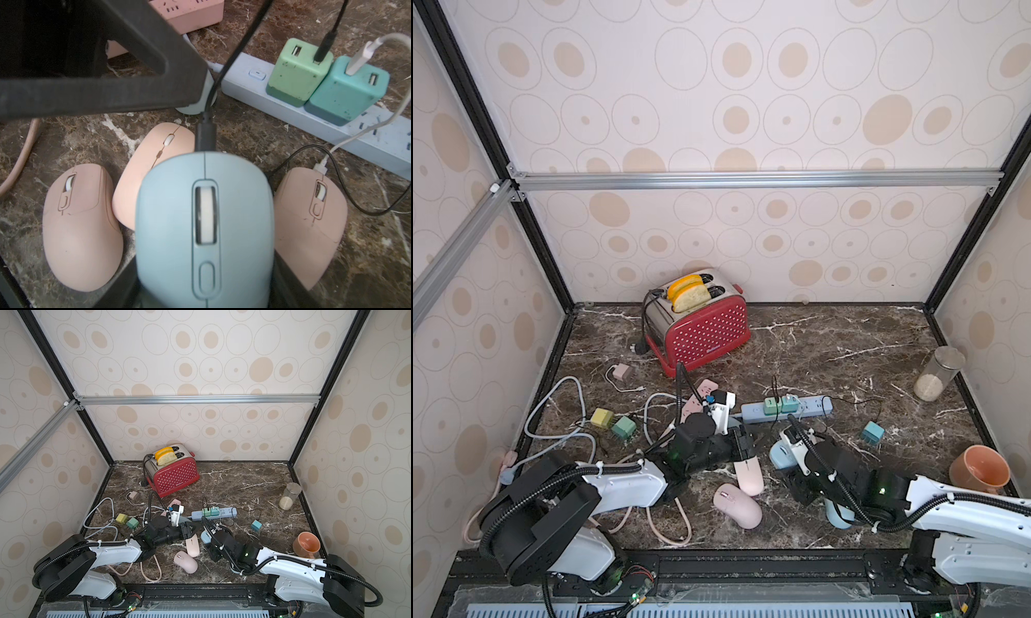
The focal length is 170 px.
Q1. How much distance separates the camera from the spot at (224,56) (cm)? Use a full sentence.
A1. The photo places the spot at (224,56) at a depth of 24.4 centimetres.

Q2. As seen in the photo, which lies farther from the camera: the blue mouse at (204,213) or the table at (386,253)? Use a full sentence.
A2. Comparing how far the blue mouse at (204,213) and the table at (386,253) are from the camera, the farther is the table.

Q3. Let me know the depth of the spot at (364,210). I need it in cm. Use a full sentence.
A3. Measured from the camera, the spot at (364,210) is 16.9 centimetres away.

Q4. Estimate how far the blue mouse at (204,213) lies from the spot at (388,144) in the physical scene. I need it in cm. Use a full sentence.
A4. Measured point to point, the spot at (388,144) and the blue mouse at (204,213) are 20.0 centimetres apart.

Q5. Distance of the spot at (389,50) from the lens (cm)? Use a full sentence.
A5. Measured from the camera, the spot at (389,50) is 23.2 centimetres away.

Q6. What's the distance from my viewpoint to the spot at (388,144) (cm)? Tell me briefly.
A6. The depth of the spot at (388,144) is 16.1 centimetres.

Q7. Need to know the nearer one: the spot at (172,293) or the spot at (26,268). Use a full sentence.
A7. Of the spot at (172,293) and the spot at (26,268), the one in front from the camera's view is the spot at (172,293).

